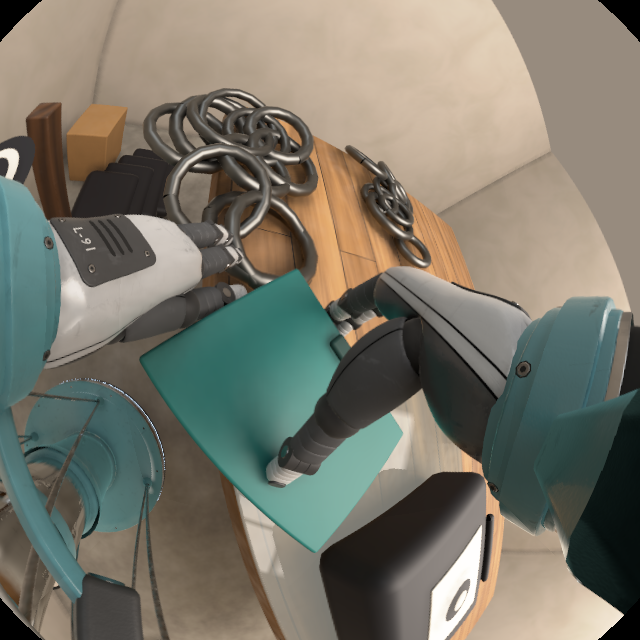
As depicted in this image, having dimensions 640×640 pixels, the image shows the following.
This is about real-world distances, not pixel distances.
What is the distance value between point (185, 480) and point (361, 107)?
2190 millimetres

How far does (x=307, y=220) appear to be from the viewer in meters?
0.370

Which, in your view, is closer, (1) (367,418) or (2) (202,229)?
(1) (367,418)

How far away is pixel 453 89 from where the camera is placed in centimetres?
102.7

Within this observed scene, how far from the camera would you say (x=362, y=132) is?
1.444 metres

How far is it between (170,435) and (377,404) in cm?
99.7

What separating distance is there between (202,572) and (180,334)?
47.98 inches

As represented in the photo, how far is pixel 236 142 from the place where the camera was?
10.89 inches

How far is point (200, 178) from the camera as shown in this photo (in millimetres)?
1186

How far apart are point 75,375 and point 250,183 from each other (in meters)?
0.953

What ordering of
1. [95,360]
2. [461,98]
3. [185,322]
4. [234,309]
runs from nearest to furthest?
1. [185,322]
2. [234,309]
3. [95,360]
4. [461,98]

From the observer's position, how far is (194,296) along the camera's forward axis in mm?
126

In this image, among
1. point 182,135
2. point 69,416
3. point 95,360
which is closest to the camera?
point 182,135

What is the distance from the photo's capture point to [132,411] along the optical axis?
1.773 feet

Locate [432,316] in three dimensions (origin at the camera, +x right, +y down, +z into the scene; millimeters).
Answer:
(35, -1, 75)

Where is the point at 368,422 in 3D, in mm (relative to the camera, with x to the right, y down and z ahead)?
(19, 40, 93)

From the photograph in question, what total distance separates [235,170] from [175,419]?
91.4 cm

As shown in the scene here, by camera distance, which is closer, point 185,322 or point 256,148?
point 185,322

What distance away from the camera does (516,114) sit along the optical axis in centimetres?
109.6

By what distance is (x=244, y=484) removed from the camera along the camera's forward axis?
0.377 ft

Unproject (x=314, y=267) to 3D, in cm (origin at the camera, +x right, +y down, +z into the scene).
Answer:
(-0.7, -6.3, 30.2)

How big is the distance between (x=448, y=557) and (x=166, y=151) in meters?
0.565
